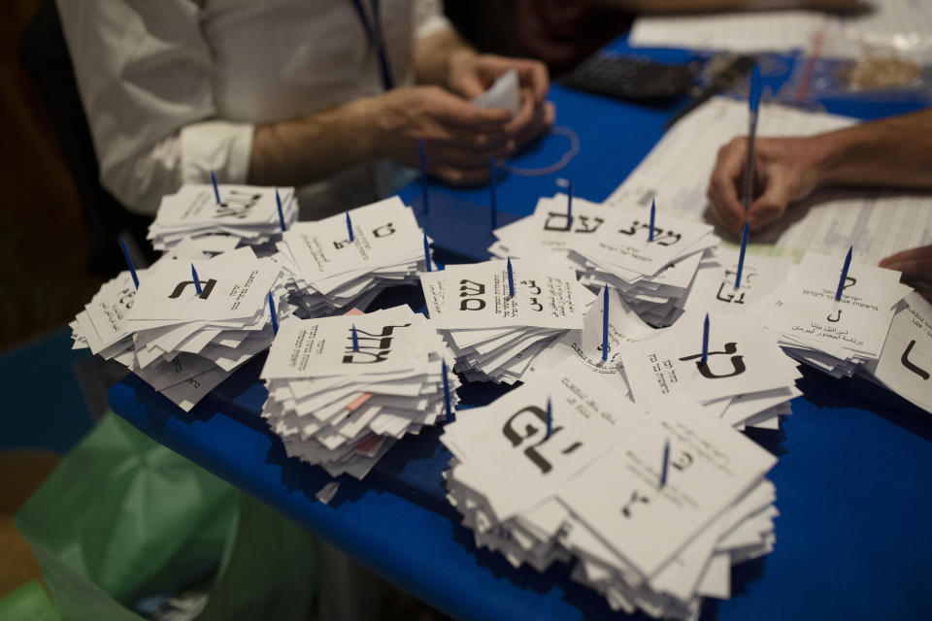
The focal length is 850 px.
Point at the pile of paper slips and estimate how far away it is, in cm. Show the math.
Position in the image: (185, 320)
Opposite edges: (75, 345), (286, 297)
Size in pixels = √((286 - 75)² + (345 - 297)²) = 216 px
Actual size ≈ 16.4 cm
Depth = focal length × actual size / size in pixels = 850 × 16.4 / 216 = 64.5 cm
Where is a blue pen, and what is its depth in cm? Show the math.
Position in the image: (750, 137)
Opposite edges: (745, 212), (756, 65)
Size in pixels = √((756 - 745)² + (212 - 65)²) = 147 px
Actual size ≈ 12.8 cm
Depth = focal length × actual size / size in pixels = 850 × 12.8 / 147 = 74.0 cm
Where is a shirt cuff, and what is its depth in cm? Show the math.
Position in the image: (216, 151)
Opposite edges: (182, 157), (251, 146)
Size in pixels = √((251 - 182)² + (157 - 146)²) = 70 px
Actual size ≈ 7.3 cm
Depth = focal length × actual size / size in pixels = 850 × 7.3 / 70 = 88.6 cm
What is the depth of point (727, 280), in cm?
68.0
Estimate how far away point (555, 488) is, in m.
0.526
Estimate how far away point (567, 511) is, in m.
0.518
